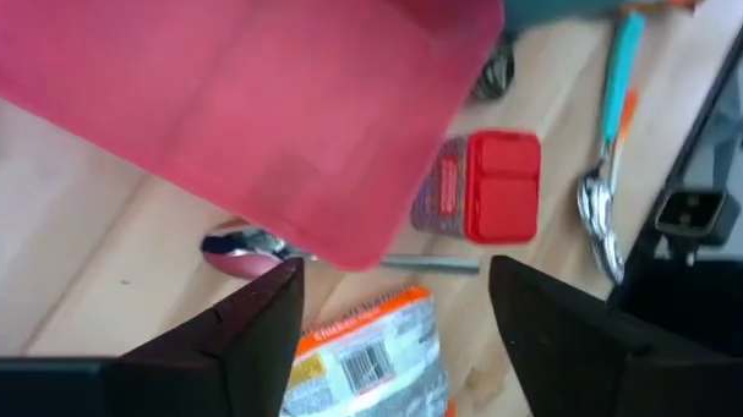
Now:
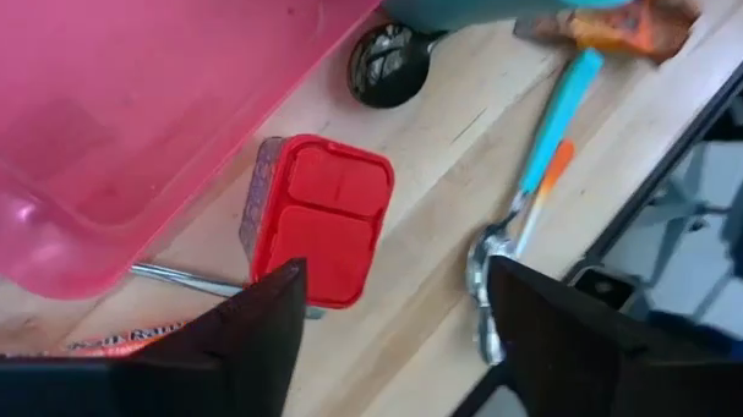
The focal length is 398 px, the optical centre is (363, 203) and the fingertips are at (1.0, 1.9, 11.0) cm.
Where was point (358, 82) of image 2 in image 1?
[480, 87]
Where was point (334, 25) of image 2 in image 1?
[458, 54]
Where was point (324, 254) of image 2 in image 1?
[511, 207]
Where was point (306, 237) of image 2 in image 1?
[498, 198]
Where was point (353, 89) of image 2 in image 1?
[477, 94]
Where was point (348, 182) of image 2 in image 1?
[515, 155]
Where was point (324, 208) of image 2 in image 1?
[504, 177]
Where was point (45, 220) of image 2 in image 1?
[302, 235]
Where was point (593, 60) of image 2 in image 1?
[637, 22]
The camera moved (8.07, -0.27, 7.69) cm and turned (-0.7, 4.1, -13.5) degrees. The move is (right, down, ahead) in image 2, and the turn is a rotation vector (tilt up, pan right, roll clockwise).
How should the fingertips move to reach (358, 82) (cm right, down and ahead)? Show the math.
Match in image 1: (480, 87)
Lens distortion: small
Without the rotation = (480, 87) rotated by (0.7, -4.1, 13.5) degrees = (474, 111)
Disparity in x = 474 - 358 = 116 px
Pixels from centre = 474 - 363 = 111 px
Depth = (focal length · move right - pixels from centre · move ahead) / disparity = (398 · 8.07 - 111 · 7.69) / 116 = (3211.86 - 853.59) / 116 = 2358.27 / 116 = 20.3 cm
Right of the camera = (x - centre x) · depth / focal length = (358 - 363) · 20.3 / 398 = -0.3 cm
Down from the camera = (y - centre y) · depth / focal length = (82 - 203) · 20.3 / 398 = -6.2 cm
From the fingertips = (right, down, depth) - fingertips = (-0.3, -6.2, 20.3) - (1.0, 1.9, 11.0) = (-1.3, -8.1, 9.3) cm
If I closed now, would that point be between the fingertips? no
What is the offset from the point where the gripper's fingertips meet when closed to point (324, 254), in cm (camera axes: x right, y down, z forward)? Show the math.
Match in image 1: (511, 207)
Lens distortion: small
Without the rotation = (511, 207) rotated by (0.7, -4.1, 13.5) degrees = (475, 232)
Disparity in x = 475 - 324 = 151 px
Pixels from centre = 475 - 363 = 112 px
Depth = (focal length · move right - pixels from centre · move ahead) / disparity = (398 · 8.07 - 112 · 7.69) / 151 = (3211.86 - 861.28) / 151 = 2350.58 / 151 = 15.6 cm
Right of the camera = (x - centre x) · depth / focal length = (324 - 363) · 15.6 / 398 = -1.5 cm
Down from the camera = (y - centre y) · depth / focal length = (254 - 203) · 15.6 / 398 = 2.0 cm
From the fingertips = (right, down, depth) - fingertips = (-1.5, 2.0, 15.6) - (1.0, 1.9, 11.0) = (-2.5, 0.1, 4.6) cm
If I closed now, would that point be between the fingertips? no
